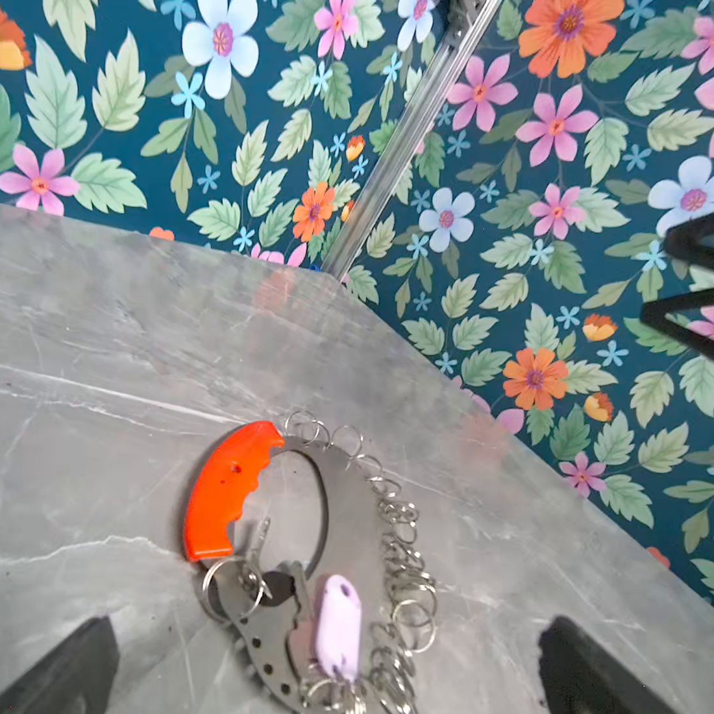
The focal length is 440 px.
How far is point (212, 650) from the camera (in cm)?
16.5
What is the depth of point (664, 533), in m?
0.582
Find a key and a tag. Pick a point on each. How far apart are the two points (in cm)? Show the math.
Key: pixel (302, 642), depth ≈ 18.0 cm
Tag: pixel (337, 624), depth ≈ 19.6 cm
Gap in the image plane ≈ 1.5 cm
Depth gap = 19.6 − 18.0 = 1.6 cm
Total distance = √(gap in the image plane² + depth gap²) = √(1.5² + 1.6²) = 2.2 cm
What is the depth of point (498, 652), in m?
0.249
